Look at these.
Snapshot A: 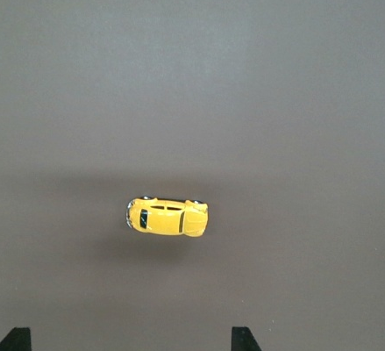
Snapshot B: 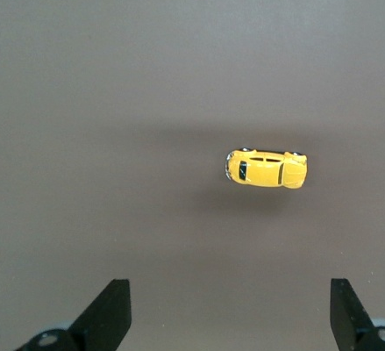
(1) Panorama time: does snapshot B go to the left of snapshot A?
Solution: yes
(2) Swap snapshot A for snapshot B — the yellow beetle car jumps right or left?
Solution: right
